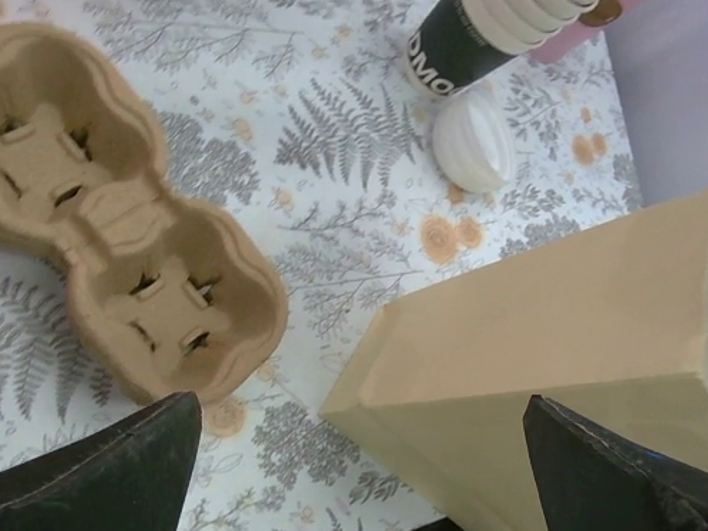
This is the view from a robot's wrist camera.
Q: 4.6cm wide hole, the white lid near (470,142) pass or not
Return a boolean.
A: False
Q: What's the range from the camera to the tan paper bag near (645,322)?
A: 22.3cm.
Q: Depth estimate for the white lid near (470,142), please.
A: 48.4cm.
